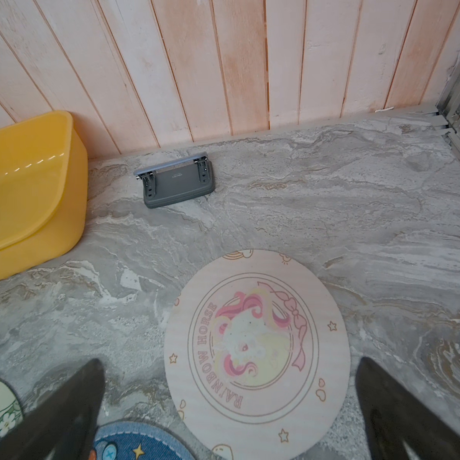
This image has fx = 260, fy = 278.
measured fingertip distance to the grey hole punch ... 303 mm
the rainbow-horse coaster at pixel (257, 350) side relative to gripper (left/right) ... right
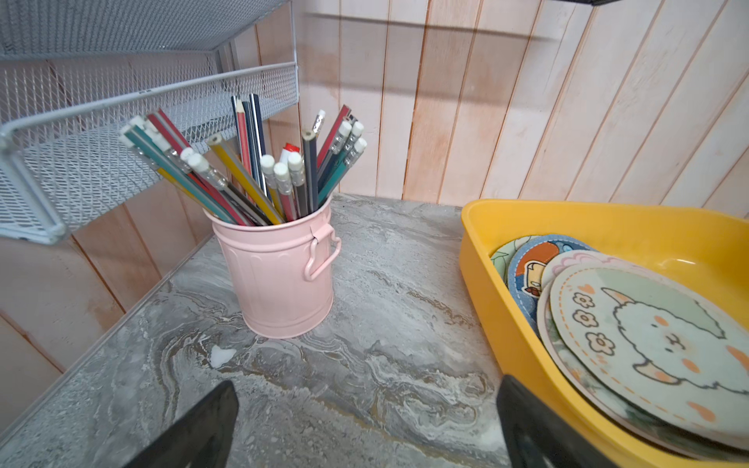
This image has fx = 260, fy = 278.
measured fingertip distance to the coasters at pixel (648, 336) ... 270 mm
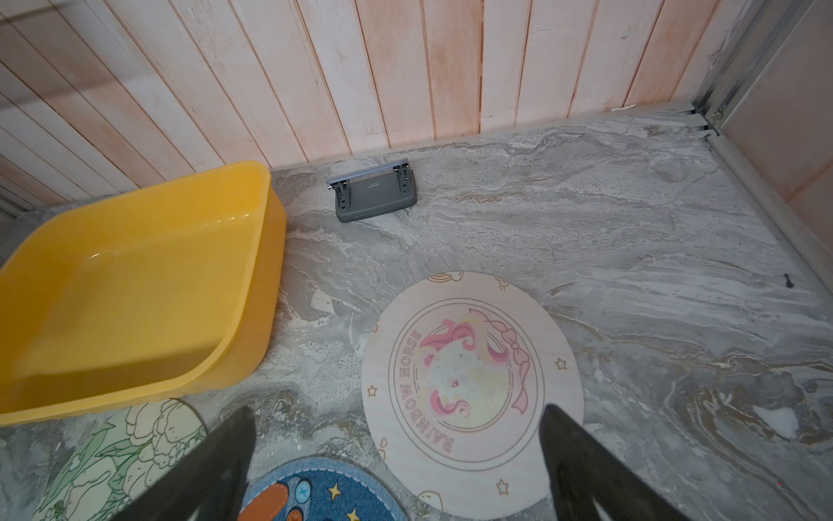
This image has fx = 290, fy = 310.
measured fingertip distance to the dark blue coaster at pixel (316, 492) ... 194 mm
